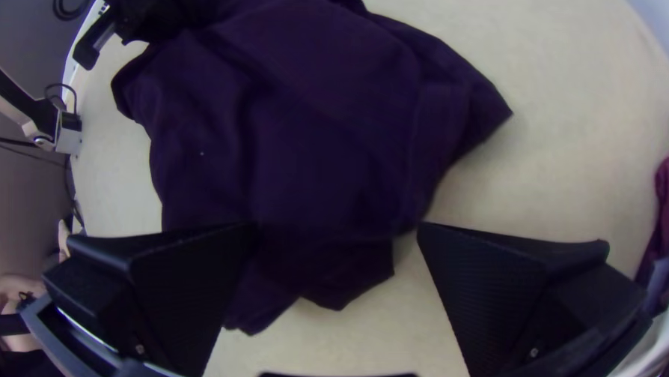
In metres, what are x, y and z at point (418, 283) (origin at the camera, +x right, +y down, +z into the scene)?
(0.052, 0.060, 0.147)

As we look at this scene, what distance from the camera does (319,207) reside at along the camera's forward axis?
12.3 centimetres

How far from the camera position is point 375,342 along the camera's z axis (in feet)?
0.506

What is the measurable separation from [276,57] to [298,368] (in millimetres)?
227

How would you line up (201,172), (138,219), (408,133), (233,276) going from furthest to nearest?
(138,219) > (201,172) > (408,133) > (233,276)

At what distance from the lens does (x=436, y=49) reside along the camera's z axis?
0.115m

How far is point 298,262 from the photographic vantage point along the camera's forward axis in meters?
0.128

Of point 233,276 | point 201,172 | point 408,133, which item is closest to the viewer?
point 233,276

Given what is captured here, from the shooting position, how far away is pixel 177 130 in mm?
142

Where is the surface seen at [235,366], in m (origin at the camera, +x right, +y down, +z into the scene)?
(-0.095, 0.174, 0.191)

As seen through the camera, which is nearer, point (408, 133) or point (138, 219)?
point (408, 133)

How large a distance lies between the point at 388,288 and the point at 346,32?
0.505ft

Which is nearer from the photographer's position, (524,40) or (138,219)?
(524,40)

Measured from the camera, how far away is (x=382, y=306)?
0.153 meters

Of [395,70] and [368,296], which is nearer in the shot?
[395,70]

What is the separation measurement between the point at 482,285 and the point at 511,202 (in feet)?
0.313

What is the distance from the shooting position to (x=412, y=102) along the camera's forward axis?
0.114 metres

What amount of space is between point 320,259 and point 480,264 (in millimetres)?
82

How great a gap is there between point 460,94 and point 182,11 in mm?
230

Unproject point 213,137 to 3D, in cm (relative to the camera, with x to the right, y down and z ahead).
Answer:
(-7.3, -2.9, 14.0)

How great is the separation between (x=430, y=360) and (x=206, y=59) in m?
0.262

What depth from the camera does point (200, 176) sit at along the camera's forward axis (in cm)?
14.1

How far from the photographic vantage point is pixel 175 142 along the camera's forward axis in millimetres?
142
